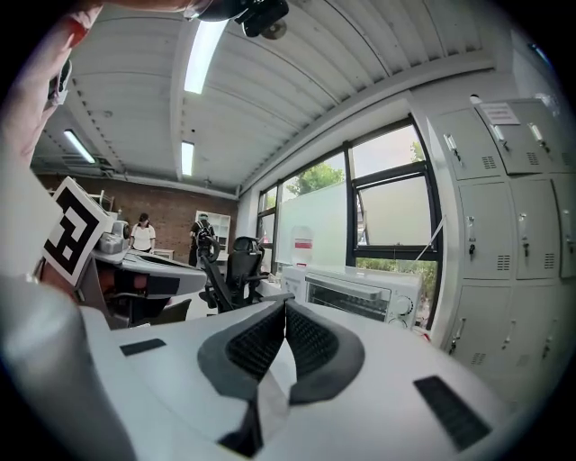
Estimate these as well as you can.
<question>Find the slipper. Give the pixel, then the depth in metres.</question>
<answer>There isn't a slipper in this view.</answer>
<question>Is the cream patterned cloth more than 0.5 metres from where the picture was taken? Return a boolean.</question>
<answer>I can't spot any cream patterned cloth.</answer>
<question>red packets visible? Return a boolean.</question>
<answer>false</answer>
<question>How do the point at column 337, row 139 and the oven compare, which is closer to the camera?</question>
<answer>Going with the oven.</answer>
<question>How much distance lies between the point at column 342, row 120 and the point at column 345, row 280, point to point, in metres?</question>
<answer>Close to 1.94 metres.</answer>
